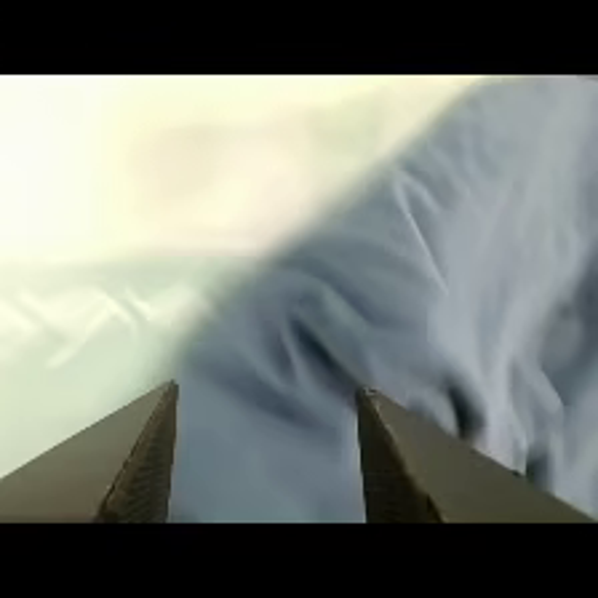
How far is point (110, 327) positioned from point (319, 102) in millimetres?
118

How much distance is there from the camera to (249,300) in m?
0.253

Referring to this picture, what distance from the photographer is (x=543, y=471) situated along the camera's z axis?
1.284 feet

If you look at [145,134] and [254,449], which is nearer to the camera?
[145,134]

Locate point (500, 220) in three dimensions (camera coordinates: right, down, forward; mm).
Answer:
(113, -46, 327)

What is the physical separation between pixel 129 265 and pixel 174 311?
0.025 metres

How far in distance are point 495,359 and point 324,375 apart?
0.117 m

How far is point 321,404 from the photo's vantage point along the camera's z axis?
0.281 m

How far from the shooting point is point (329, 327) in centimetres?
27.6

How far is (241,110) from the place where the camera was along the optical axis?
0.765 ft

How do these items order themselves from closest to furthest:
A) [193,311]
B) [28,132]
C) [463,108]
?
[28,132], [193,311], [463,108]

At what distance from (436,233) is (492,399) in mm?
104

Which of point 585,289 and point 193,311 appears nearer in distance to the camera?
point 193,311

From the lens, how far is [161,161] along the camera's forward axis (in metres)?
0.220

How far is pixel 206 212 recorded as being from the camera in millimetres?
234

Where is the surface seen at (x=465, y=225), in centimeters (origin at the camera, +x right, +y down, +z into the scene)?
(9.1, -4.1, 31.3)

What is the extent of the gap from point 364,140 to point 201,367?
11.5 centimetres

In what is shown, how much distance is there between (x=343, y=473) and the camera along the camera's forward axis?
29.6 cm

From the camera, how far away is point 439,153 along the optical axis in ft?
0.962

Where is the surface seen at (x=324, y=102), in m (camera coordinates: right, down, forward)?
(0.018, -0.081, 0.252)

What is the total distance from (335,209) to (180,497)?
133mm

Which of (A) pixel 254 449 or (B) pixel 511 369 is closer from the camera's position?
(A) pixel 254 449

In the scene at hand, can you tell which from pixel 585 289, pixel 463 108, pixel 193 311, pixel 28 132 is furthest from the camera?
pixel 585 289
